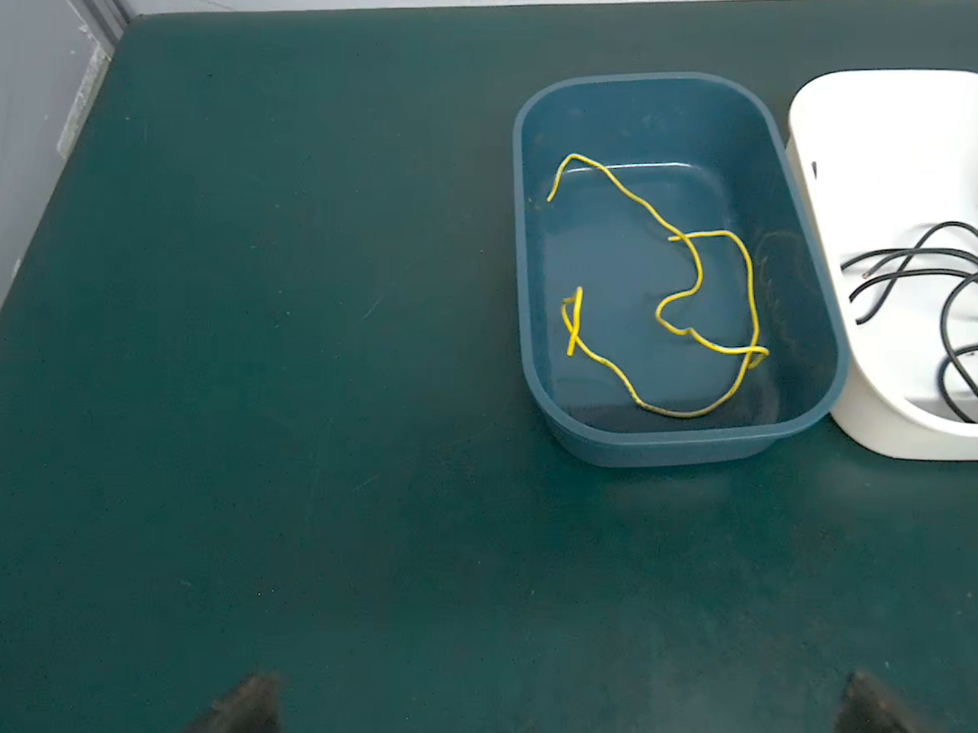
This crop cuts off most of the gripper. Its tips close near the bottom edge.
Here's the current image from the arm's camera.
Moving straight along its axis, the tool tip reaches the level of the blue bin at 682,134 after 37.3 cm.
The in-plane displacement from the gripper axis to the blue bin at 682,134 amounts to 9.8 cm to the right and 6.1 cm up.
